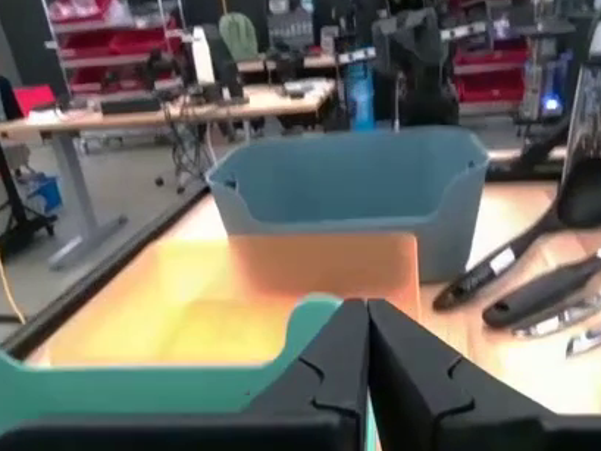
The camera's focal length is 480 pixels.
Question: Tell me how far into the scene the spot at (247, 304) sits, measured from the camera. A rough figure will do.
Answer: 0.49m

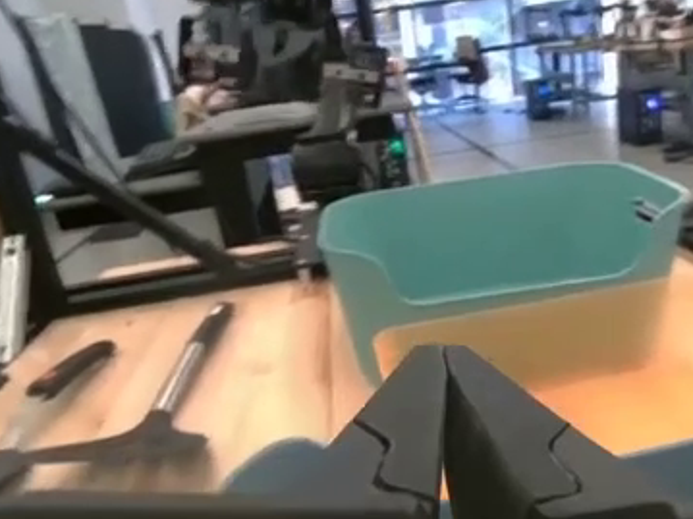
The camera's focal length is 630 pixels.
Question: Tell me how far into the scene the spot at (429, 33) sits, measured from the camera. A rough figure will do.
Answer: 5.32m

